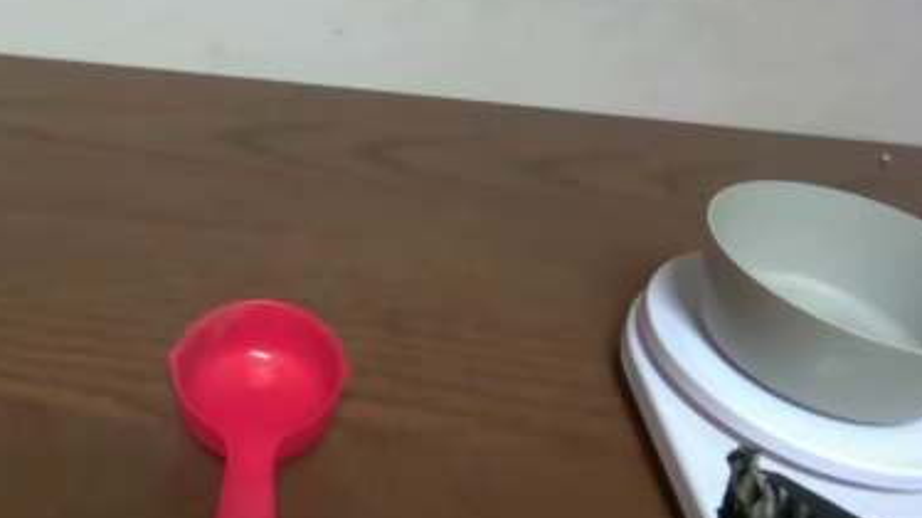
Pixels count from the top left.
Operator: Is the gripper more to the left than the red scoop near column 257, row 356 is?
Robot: No.
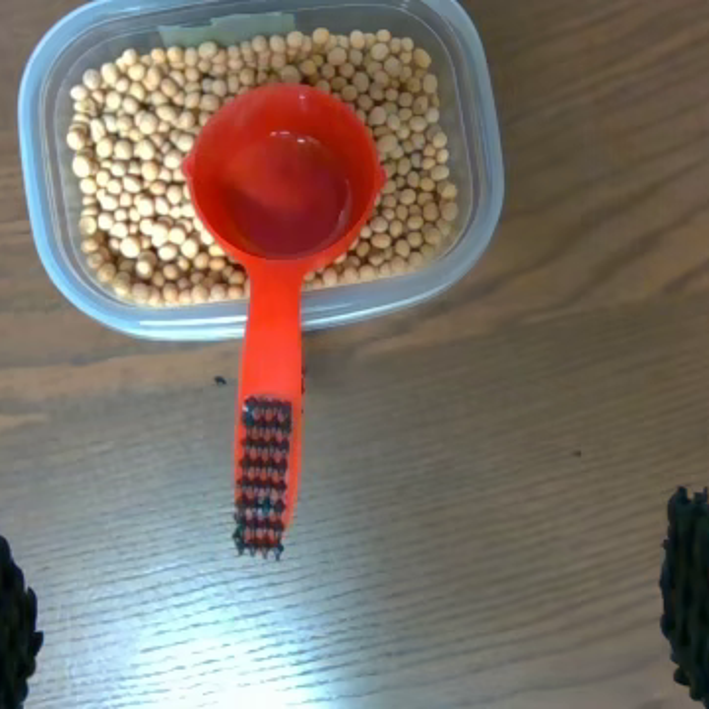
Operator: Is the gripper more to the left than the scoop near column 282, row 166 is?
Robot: No.
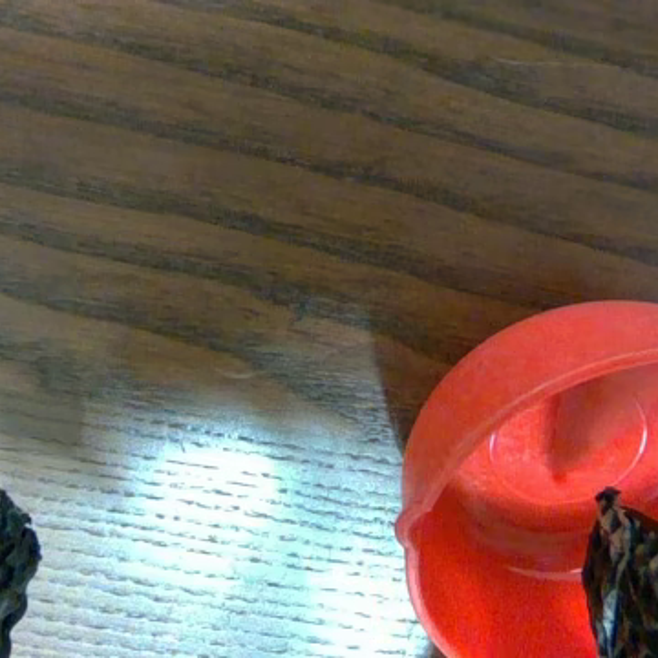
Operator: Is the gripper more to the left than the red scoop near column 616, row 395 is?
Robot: Yes.
